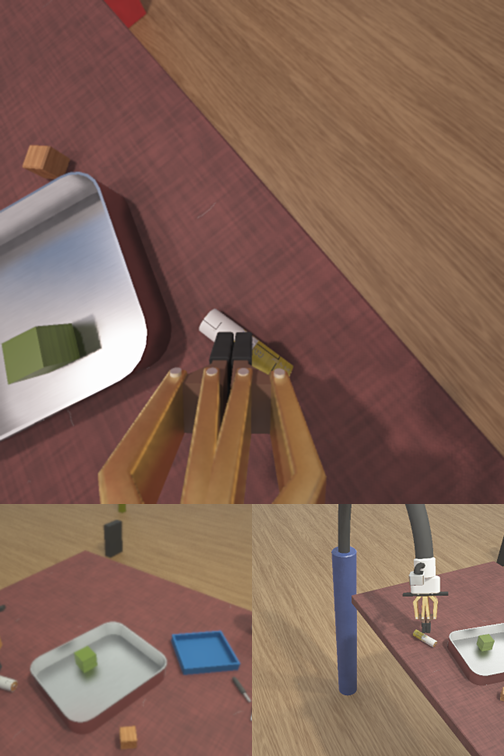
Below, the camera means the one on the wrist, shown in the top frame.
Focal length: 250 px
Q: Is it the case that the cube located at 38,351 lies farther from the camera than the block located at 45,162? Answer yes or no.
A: No
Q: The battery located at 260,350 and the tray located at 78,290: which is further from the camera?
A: tray
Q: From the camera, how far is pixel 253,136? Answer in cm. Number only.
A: 102.3
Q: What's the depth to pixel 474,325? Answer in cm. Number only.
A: 75.6
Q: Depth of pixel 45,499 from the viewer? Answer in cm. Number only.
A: 17.8
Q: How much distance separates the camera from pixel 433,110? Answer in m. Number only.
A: 0.913
